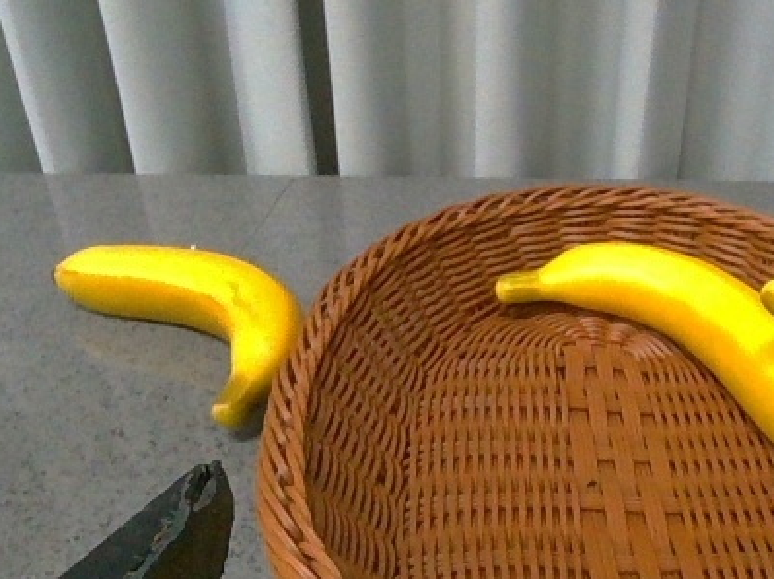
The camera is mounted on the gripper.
forward distance from the fingertips along the gripper's axis to the banana at (187, 286) - 279 millimeters
the banana at (187, 286) side relative to gripper (left/right) - Left
